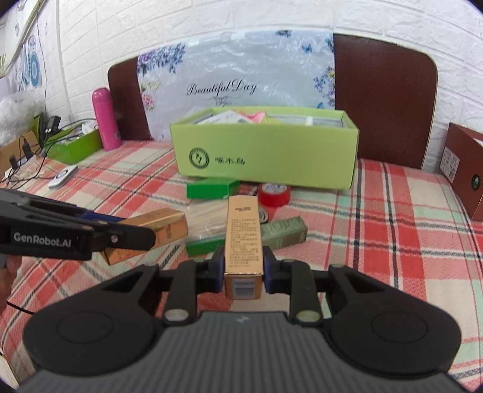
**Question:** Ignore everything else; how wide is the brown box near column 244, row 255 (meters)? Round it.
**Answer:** That'd be about 0.02 m.

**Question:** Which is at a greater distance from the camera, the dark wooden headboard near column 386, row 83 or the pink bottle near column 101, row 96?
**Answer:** The pink bottle.

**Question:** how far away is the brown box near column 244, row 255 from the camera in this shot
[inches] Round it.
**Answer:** It's roughly 5 in from the lens.

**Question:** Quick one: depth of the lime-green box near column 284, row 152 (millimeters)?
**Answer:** Close to 296 mm.

